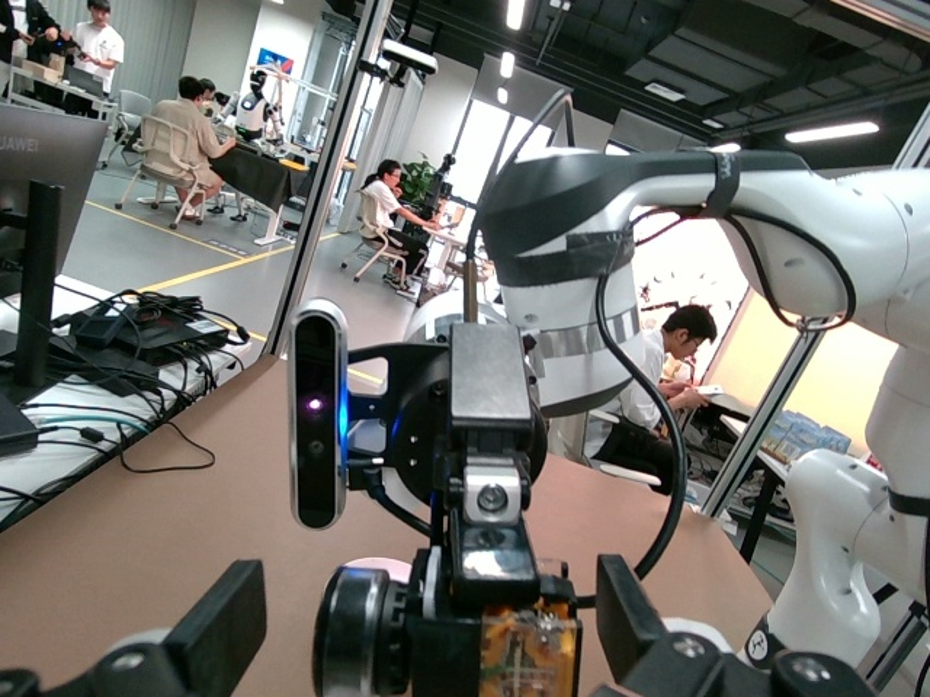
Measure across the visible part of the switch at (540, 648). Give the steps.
Physical span ≈ 3.0 cm
Edge pixels: (481, 648), (579, 648)
Apparent span = 579 - 481 = 98 px
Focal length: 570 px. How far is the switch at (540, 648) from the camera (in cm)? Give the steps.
Distance from the camera = focal length * physical span / apparent span = 570 * 3.0 / 98 = 17.4 cm
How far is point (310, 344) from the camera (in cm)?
28.6
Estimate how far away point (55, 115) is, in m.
0.884
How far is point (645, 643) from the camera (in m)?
0.112
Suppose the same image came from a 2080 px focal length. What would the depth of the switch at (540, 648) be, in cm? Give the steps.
Distance from the camera = focal length * physical span / apparent span = 2080 * 3.0 / 98 = 63.7 cm
